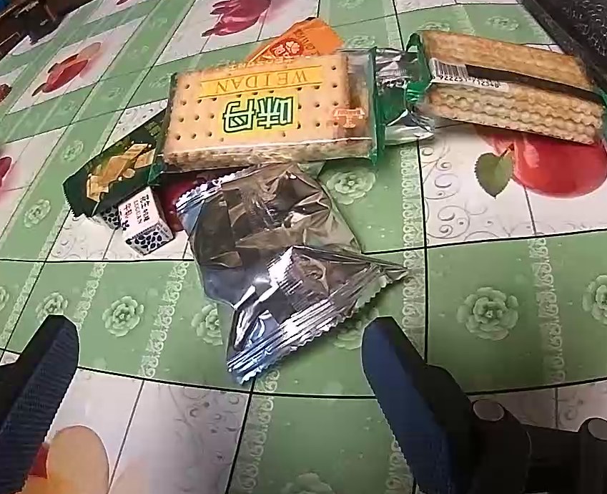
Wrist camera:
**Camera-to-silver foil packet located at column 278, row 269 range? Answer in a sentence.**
Measured from the camera, the silver foil packet located at column 278, row 269 is 14.6 centimeters away.

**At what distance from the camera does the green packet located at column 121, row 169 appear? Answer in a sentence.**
Looking through the camera, the green packet located at column 121, row 169 is about 20.9 centimeters away.

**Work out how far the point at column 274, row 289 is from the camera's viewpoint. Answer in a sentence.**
The distance between the camera and the point at column 274, row 289 comes out to 14.6 centimeters.

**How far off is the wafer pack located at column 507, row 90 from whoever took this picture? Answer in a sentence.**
The wafer pack located at column 507, row 90 lies at roughly 15.9 centimeters from the camera.

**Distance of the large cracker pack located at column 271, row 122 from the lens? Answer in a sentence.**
Along the camera's viewing axis, the large cracker pack located at column 271, row 122 is 17.9 centimeters out.

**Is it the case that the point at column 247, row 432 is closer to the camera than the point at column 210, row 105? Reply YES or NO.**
YES

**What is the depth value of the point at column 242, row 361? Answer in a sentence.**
The range from the camera to the point at column 242, row 361 is 14.8 centimeters.

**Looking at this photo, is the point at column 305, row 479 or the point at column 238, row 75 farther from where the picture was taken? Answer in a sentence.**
Looking at the point at column 305, row 479 and the point at column 238, row 75, the one further back is the point at column 238, row 75.

